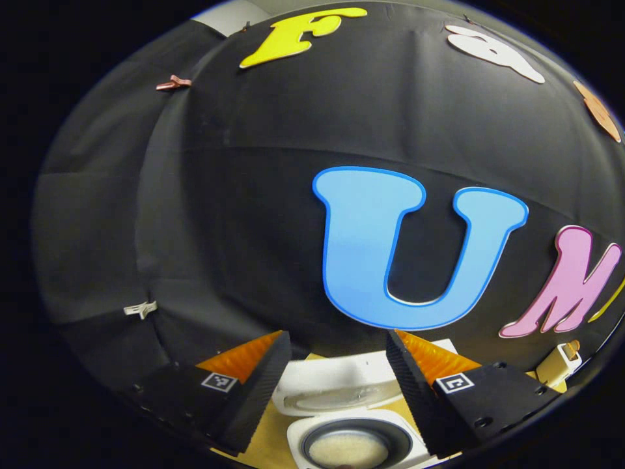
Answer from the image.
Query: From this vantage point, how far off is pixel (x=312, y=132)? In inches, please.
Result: The depth is 11.5 inches.
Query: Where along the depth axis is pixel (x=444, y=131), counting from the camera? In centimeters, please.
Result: Approximately 21.4 centimeters.
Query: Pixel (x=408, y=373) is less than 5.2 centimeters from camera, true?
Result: No.
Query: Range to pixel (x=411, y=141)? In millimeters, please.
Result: Approximately 239 millimeters.
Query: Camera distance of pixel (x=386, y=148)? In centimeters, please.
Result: That's 25.7 centimeters.
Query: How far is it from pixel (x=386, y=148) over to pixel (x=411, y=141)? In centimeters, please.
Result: Roughly 3.8 centimeters.
